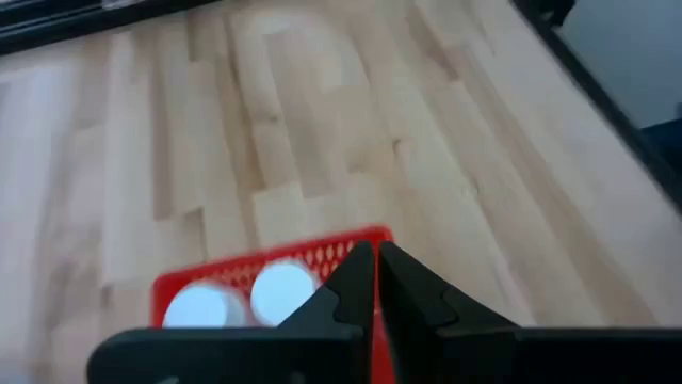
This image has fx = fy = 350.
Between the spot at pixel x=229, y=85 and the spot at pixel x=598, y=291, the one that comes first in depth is the spot at pixel x=598, y=291.
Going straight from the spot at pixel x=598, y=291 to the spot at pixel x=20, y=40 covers 64.3 centimeters.
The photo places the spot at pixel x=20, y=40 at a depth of 40.7 centimeters.
